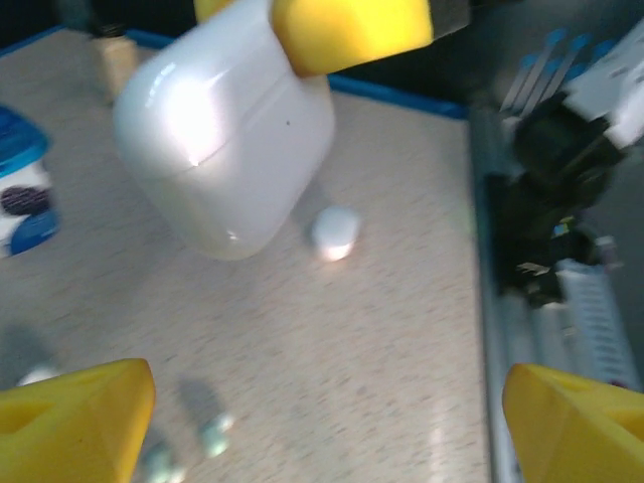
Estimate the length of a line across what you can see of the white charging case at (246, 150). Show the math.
Physical size ≈ 3.9 cm
Endpoints: (170, 45), (290, 211)
Apparent size = √((290 − 170)² + (211 − 45)²) = 205 px
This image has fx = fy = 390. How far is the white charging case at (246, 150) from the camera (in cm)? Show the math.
Depth = focal length × physical size / apparent size = 390 × 3.9 / 205 = 7.4 cm
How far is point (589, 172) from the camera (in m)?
0.338
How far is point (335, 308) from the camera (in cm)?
35.1
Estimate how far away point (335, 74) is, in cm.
69.7
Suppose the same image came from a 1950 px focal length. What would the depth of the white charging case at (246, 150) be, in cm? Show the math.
Depth = focal length × physical size / apparent size = 1950 × 3.9 / 205 = 37.1 cm
